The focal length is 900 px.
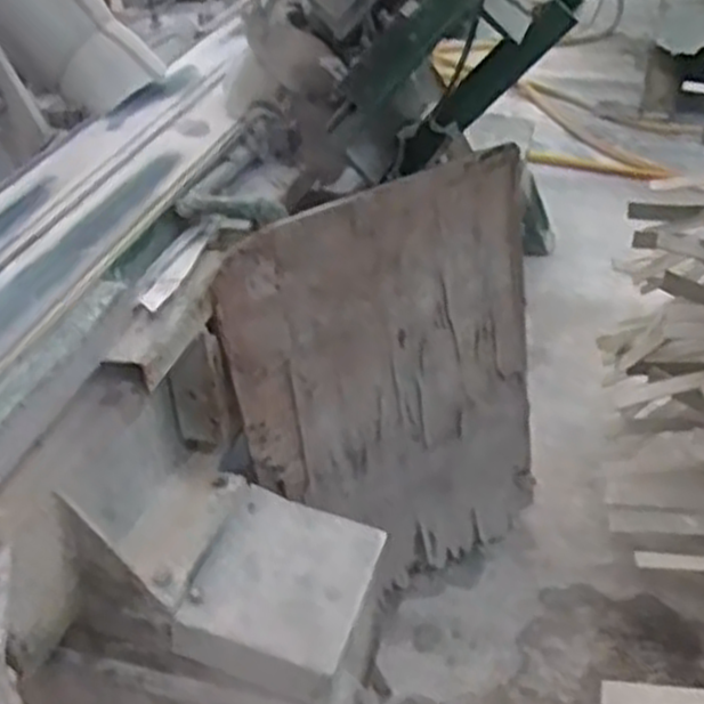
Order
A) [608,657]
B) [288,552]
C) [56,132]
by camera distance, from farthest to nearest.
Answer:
1. [56,132]
2. [608,657]
3. [288,552]

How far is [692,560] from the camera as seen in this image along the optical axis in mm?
1450

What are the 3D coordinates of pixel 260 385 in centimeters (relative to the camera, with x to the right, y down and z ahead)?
(-14.1, 5.1, 138.4)

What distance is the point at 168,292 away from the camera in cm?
123.2

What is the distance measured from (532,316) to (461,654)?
1133 mm

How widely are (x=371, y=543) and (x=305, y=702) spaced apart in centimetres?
24.7

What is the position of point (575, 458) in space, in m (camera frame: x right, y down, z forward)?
(0.482, 0.229, 1.963)

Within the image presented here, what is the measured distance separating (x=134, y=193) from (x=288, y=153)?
0.334 m

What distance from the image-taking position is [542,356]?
225.6 centimetres

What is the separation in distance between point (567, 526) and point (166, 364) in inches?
38.26

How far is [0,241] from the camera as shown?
1337 mm

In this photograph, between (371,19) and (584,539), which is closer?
(371,19)

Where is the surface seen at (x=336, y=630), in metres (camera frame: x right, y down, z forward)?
(-0.021, 0.366, 1.182)

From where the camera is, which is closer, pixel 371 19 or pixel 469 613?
pixel 371 19

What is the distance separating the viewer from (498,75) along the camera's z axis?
1.345m

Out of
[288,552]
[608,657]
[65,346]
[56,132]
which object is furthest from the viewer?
[56,132]

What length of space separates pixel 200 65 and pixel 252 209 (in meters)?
0.726

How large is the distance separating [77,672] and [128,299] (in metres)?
0.550

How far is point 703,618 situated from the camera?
1.610 meters

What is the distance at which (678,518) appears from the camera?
1485mm

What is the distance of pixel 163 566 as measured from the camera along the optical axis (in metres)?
1.221

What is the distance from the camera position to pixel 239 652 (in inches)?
46.63
